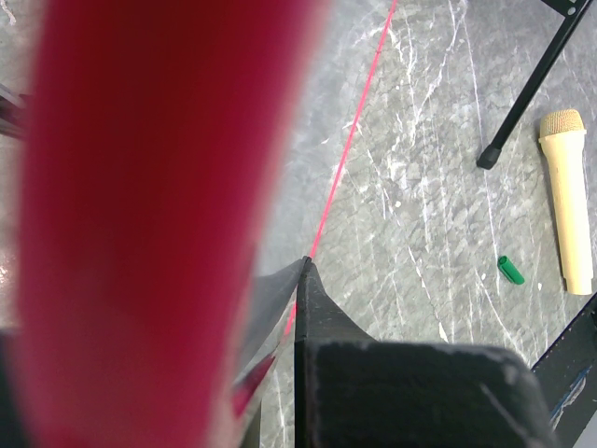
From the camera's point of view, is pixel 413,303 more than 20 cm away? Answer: Yes.
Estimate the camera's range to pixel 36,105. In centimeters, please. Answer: Around 14.9 cm.
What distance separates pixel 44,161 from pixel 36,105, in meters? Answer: Around 0.025 m.
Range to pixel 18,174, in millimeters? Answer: Around 148 mm.
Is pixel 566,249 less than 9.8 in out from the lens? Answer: No.
